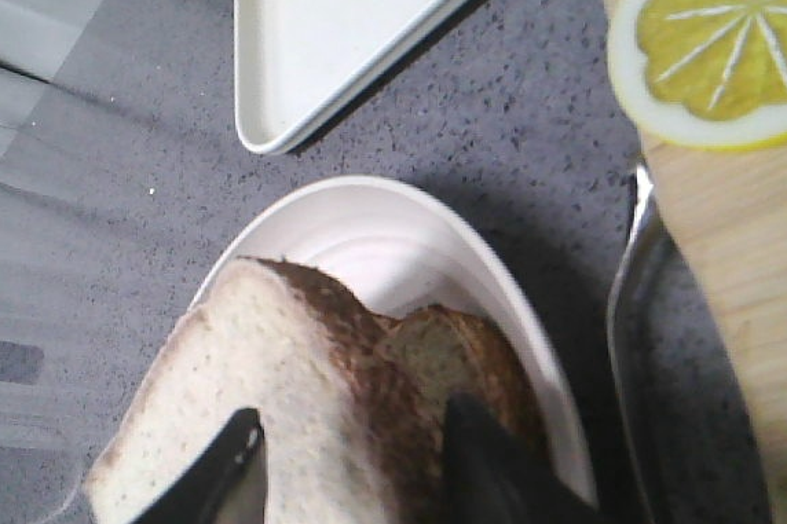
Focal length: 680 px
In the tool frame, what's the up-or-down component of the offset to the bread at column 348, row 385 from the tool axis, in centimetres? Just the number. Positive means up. 0.7
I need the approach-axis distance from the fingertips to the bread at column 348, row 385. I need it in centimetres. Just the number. 1.1
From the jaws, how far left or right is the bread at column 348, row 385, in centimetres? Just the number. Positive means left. 0.3
